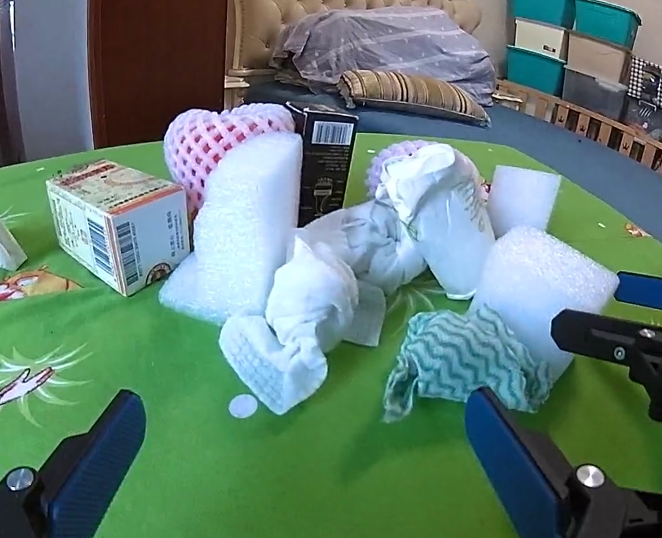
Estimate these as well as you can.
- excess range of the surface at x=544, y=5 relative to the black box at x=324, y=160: 2.26 m
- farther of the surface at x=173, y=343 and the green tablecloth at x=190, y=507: the surface at x=173, y=343
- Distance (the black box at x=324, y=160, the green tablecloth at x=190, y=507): 0.22 m
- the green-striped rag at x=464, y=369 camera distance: 0.17 m
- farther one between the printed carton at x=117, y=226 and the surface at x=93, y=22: the surface at x=93, y=22
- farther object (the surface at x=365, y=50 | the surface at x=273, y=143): the surface at x=365, y=50
